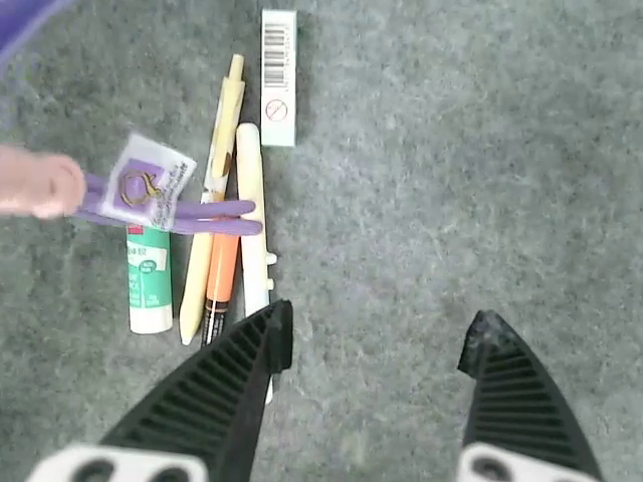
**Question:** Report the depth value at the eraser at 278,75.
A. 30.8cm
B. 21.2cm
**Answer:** B

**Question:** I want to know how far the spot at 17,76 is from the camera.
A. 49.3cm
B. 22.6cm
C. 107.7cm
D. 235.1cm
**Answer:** B

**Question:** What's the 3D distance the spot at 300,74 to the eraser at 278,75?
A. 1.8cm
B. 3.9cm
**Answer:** A

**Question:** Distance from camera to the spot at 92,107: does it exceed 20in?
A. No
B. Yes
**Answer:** A

